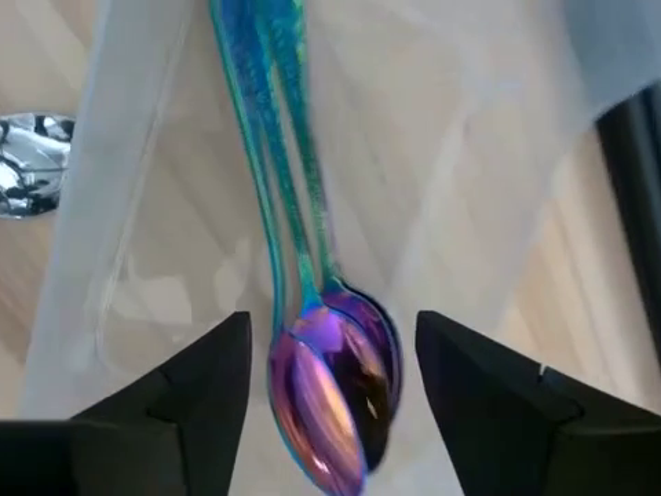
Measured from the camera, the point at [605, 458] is 55 millimeters away.
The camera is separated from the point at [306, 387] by 157 millimeters.
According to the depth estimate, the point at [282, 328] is 190 millimeters from the camera.
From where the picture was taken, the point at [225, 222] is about 179 millimeters away.
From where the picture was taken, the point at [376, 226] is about 202 millimeters away.
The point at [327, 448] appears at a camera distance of 155 millimeters.
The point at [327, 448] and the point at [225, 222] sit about 93 millimeters from each other.
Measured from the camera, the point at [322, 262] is 193 millimeters away.
